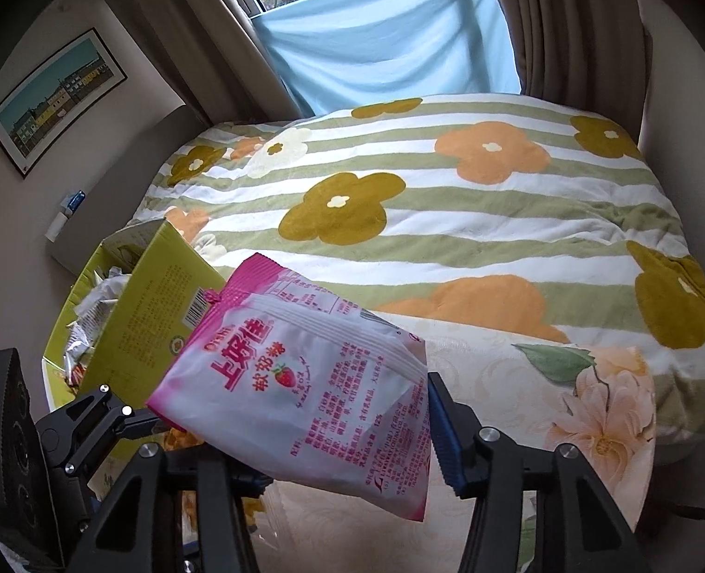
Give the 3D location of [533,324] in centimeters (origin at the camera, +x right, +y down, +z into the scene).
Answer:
(22.4, 4.3, 29.9)

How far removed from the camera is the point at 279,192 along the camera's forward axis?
2.561 feet

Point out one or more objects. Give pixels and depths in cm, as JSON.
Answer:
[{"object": "pink candy bag", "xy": [300, 390], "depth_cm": 8.3}, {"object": "bed", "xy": [448, 213], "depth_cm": 52.8}]

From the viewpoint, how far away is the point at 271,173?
0.873 metres

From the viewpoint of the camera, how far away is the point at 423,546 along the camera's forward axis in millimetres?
121

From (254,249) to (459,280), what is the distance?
1.556ft

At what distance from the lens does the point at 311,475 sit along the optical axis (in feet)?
0.227

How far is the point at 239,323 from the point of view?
91 millimetres

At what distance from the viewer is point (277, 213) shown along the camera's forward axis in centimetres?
71.6

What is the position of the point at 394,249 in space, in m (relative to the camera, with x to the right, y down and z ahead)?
(0.078, -0.068, 0.522)

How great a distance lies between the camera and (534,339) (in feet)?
0.625

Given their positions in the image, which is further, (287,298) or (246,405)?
(287,298)

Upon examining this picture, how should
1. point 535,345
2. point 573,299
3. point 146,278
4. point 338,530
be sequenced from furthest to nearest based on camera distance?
1. point 573,299
2. point 146,278
3. point 535,345
4. point 338,530

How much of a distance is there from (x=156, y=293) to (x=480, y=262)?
45.7 cm

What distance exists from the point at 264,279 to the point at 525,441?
185 millimetres

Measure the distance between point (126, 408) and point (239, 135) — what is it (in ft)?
4.592

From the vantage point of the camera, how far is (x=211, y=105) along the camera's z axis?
1.191 metres

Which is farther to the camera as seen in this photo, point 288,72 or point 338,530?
point 288,72
